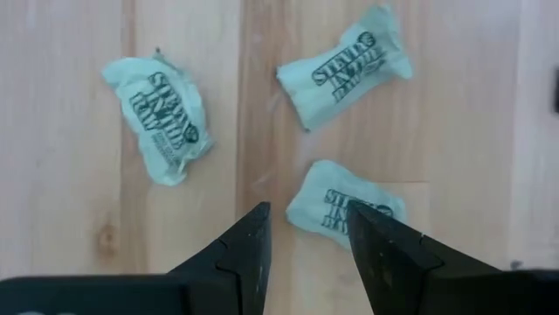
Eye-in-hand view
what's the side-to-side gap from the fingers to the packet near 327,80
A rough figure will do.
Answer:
1 cm to the right
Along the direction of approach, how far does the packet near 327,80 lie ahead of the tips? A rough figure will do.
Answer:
3 cm
